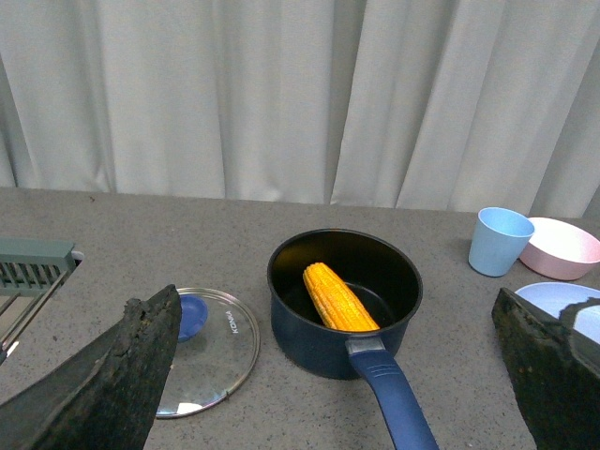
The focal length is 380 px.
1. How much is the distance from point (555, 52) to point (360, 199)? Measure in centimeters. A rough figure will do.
About 38 centimeters, straight-line.
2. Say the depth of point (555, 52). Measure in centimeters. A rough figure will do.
Roughly 57 centimeters from the viewpoint.
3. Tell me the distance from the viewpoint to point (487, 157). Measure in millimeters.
662 millimeters.
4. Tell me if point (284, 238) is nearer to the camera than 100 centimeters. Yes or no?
Yes
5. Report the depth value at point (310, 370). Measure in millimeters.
It's about 396 millimeters away.
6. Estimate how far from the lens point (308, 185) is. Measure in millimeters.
Somewhere near 685 millimeters.
